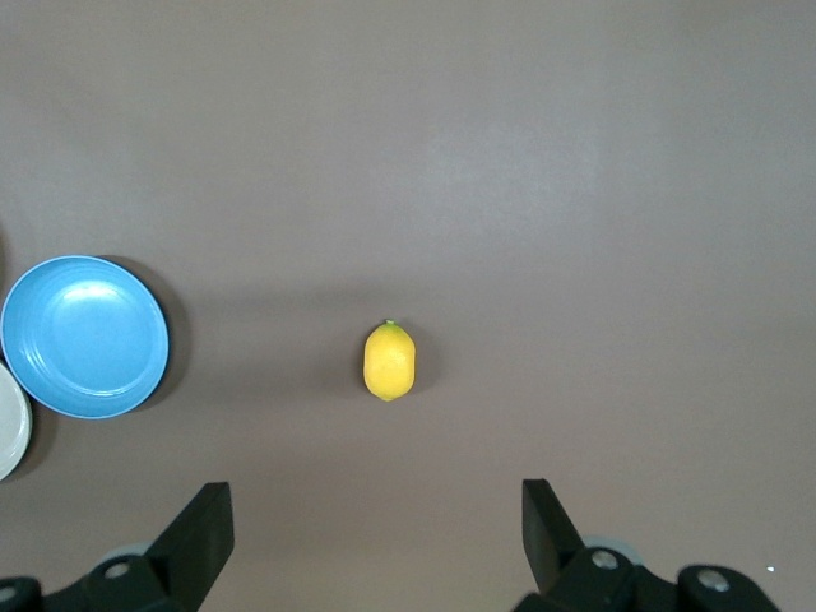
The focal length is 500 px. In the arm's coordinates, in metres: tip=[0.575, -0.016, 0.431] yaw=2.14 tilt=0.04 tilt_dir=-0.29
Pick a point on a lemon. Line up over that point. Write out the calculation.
Lemon: pixel (389, 344)
Spot straight below the gripper: (410, 305)
Error right in the image ≈ -0.022 m
Error up in the image ≈ -0.037 m
Image right, in the arm's axes = (cos(yaw), sin(yaw)) = (cos(2.14), sin(2.14)) = (-0.539, 0.842)
Image up, in the arm's axes = (-sin(yaw), cos(yaw)) = (-0.842, -0.539)
Move = error right * image right + error up * image up = -0.022 * (-0.539, 0.842) + (-0.037) * (-0.842, -0.539) = (0.043, 0.001) m
Goal = tip + move = (0.575, -0.016) + (0.043, 0.001) = (0.618, -0.015) m
Distance to move = sqrt(0.043^2 + 0.001^2) = 0.043 m
Lined up to begin with (within 0.02 m)? 0.043 >= 0.02, so no
